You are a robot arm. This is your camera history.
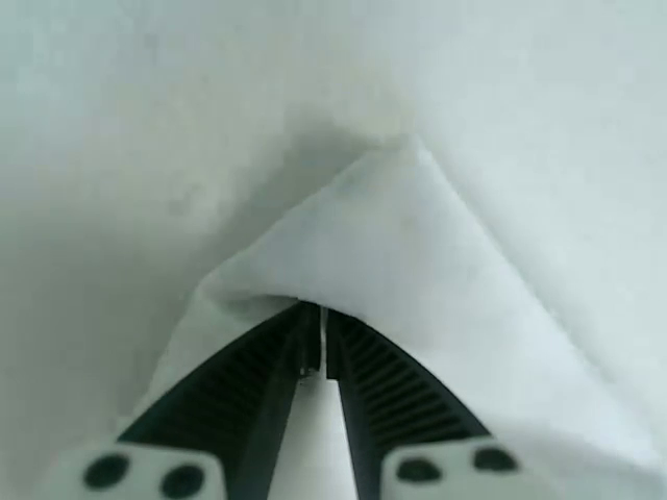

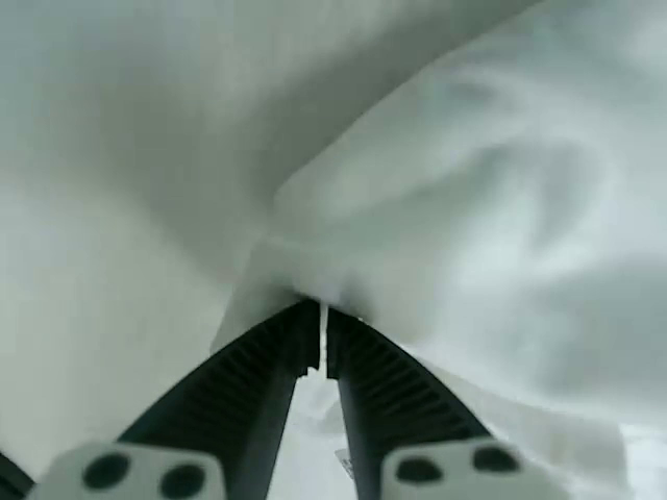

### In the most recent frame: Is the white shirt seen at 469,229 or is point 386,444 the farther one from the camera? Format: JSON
{"estimate": "white shirt seen at 469,229"}

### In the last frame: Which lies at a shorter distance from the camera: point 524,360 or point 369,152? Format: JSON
{"estimate": "point 369,152"}

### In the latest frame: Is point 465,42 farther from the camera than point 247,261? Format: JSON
{"estimate": false}

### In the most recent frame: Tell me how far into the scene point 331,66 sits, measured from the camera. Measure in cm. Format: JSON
{"estimate_cm": 12.6}

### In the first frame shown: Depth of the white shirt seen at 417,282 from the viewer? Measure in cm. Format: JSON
{"estimate_cm": 14.0}

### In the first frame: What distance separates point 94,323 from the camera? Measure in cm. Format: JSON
{"estimate_cm": 13.1}

